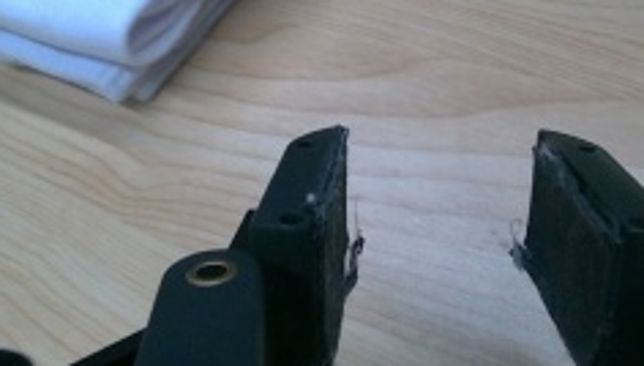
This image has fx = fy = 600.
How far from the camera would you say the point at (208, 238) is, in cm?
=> about 16.3cm
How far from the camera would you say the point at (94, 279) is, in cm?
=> about 16.5cm
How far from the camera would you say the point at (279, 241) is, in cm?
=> about 7.0cm
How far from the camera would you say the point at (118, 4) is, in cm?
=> about 17.0cm
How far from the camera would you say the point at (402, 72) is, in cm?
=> about 18.0cm
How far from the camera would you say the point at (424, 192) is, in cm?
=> about 15.4cm
